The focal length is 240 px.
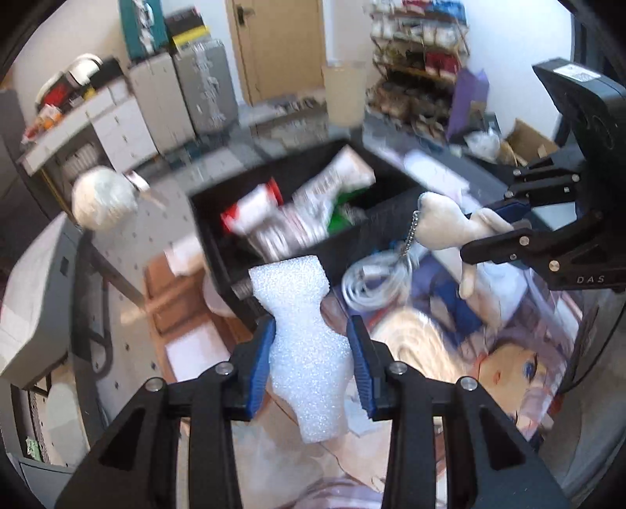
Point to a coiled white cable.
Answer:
(372, 282)

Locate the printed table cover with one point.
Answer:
(509, 372)

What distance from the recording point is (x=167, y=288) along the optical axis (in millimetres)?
222

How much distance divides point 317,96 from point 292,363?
2.411m

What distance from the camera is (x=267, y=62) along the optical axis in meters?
1.610

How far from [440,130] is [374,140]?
127.1cm

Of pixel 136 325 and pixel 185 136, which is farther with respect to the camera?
pixel 185 136

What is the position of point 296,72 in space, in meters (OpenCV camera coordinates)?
(-0.144, -1.842, 1.834)

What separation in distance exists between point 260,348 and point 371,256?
137mm

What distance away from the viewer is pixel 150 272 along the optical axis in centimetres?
23.6

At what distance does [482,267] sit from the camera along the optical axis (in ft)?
0.688

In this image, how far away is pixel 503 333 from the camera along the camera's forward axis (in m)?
0.165

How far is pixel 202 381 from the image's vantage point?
6.8 centimetres

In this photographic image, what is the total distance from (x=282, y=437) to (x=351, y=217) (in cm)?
20.8

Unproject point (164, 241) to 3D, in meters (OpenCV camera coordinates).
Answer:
(-0.626, -0.081, 0.890)

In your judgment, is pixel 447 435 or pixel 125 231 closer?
pixel 447 435

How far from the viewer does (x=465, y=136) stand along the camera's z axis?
0.610m

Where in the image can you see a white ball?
[104,196]

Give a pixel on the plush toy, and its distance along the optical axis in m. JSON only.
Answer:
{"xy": [450, 227], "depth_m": 0.137}

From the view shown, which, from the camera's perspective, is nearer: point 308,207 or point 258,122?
point 308,207

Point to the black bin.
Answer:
(391, 196)

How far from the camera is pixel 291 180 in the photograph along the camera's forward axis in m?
0.243
